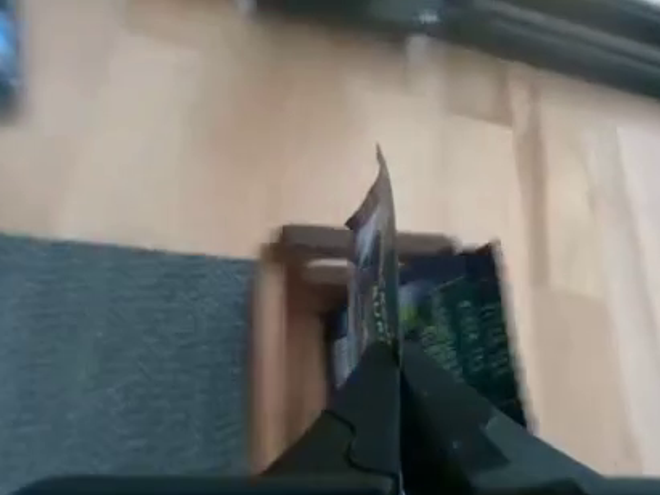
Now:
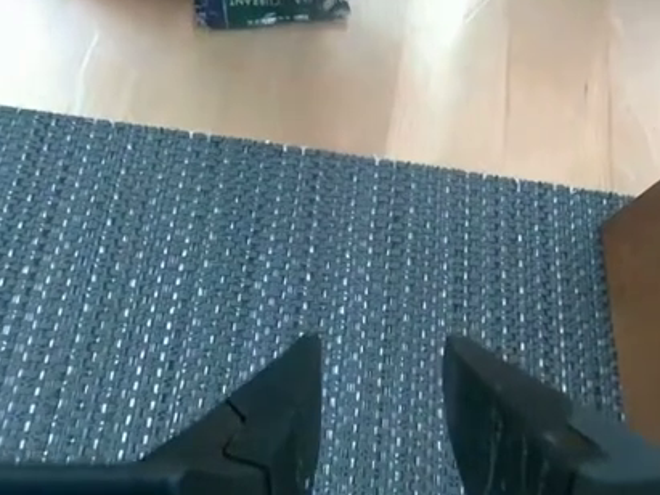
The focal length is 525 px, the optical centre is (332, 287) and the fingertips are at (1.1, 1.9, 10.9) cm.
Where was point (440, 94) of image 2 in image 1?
[118, 170]
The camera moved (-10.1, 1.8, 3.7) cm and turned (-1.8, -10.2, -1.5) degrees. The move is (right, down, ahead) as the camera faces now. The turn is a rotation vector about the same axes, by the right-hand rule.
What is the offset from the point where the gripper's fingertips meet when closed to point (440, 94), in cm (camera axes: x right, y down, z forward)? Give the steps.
Same point in image 1: (118, 170)
Lens distortion: small
Corrected for the turn = (118, 170) rotated by (1.8, 10.2, 1.5) degrees = (223, 155)
Parallax in x = 223 - 440 = -217 px
Pixels from centre = 223 - 332 = -109 px
Depth = (focal length * move right - pixels from centre * move ahead) / parallax = (525 * (-10.1) - (-109) * 3.7) / (-217) = (-5302.5 - (-403.3)) / (-217) = -4899.2 / (-217) = 22.6 cm
Right of the camera = (x - centre x) * depth / focal length = (440 - 332) * 22.6 / 525 = 4.6 cm
Down from the camera = (y - centre y) * depth / focal length = (94 - 287) * 22.6 / 525 = -8.3 cm
Offset = (right, down, depth) - fingertips = (4.6, -8.3, 22.6) - (1.1, 1.9, 10.9) = (3.5, -10.2, 11.7) cm
Between the fingers? no
